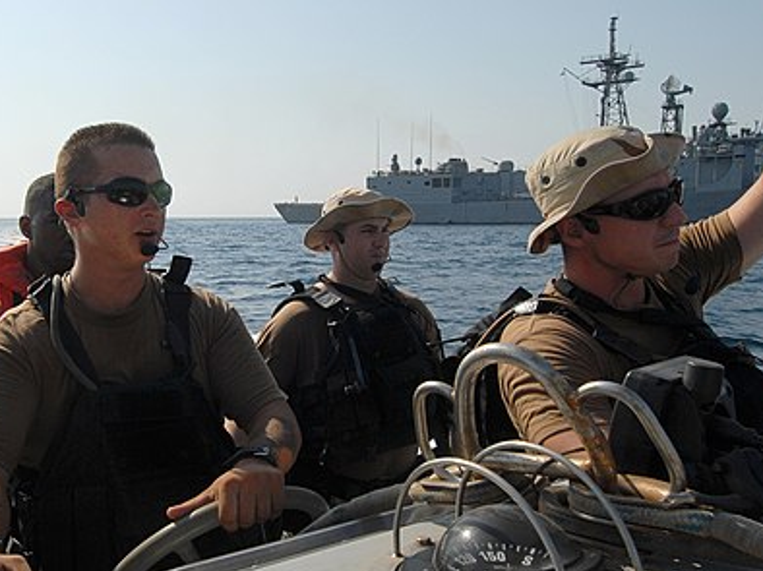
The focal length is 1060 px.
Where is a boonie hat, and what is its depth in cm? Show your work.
Position in the image: (593, 171)
Edge pixels: (535, 204), (680, 134)
Size in pixels = √((680 - 535)² + (204 - 134)²) = 161 px
Real size ≈ 24.8 cm
Depth = focal length · real size / size in pixels = 1060 · 24.8 / 161 = 163.3 cm
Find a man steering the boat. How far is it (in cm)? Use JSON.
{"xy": [99, 409], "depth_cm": 163.0}
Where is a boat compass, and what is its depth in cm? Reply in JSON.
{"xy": [506, 537], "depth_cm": 103.9}
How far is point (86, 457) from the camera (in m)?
1.631
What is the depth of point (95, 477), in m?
1.627
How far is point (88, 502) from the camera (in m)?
1.636
